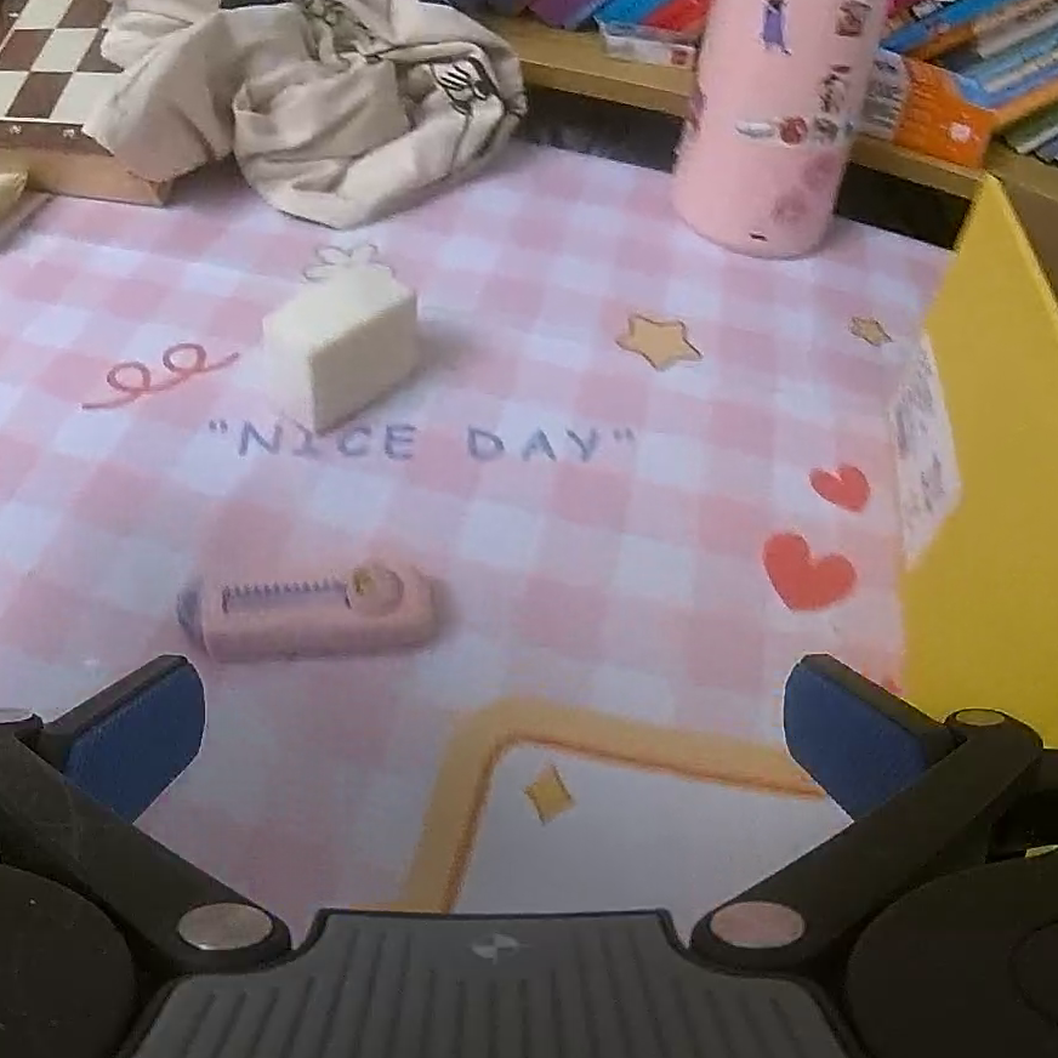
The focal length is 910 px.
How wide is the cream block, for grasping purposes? approx. 67 millimetres
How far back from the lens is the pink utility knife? approx. 263 millimetres
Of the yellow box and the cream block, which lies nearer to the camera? the yellow box
